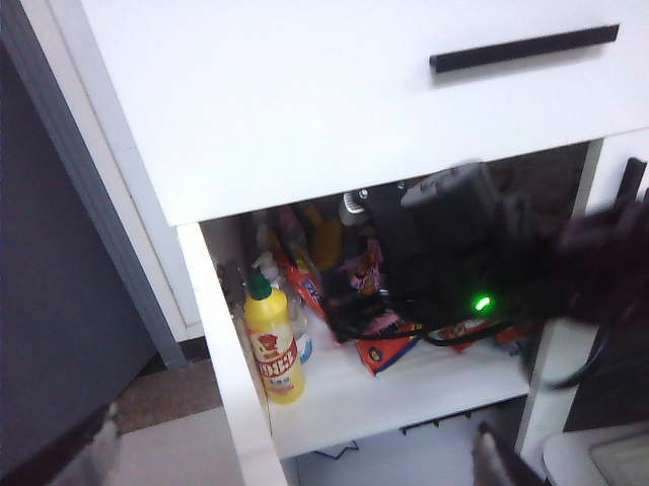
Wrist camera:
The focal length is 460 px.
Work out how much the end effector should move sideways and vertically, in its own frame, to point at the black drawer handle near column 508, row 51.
right 13.6 centimetres, up 3.9 centimetres
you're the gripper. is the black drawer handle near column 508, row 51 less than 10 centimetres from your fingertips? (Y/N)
N
